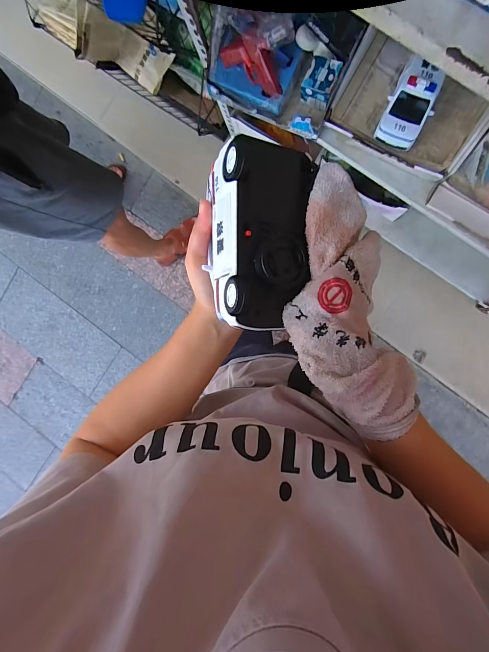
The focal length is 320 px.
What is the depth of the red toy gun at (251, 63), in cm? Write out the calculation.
Endpoints: (221, 48), (281, 90)
Physical size ≈ 13.9 cm
Size in the image = sqrt((281 - 221)^2 + (90 - 48)^2) = 73 px
Distance = focal length * physical size / size in the image = 320 * 13.9 / 73 = 60.9 cm
